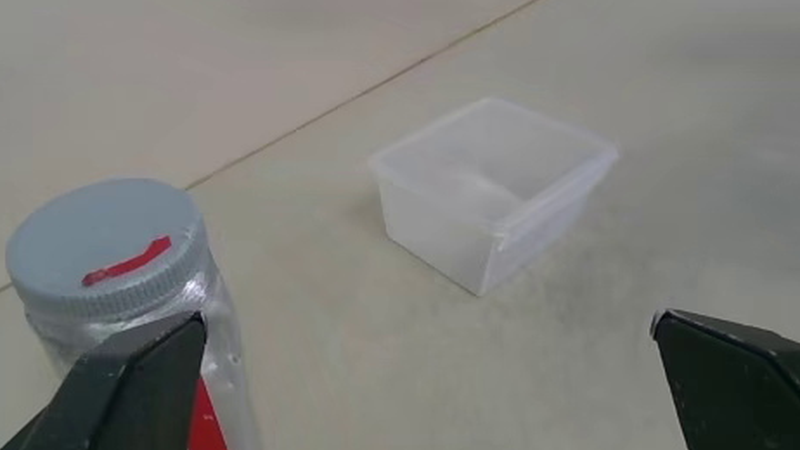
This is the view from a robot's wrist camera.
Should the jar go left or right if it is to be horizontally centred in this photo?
right
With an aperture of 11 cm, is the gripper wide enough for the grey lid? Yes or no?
yes
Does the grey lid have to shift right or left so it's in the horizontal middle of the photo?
right
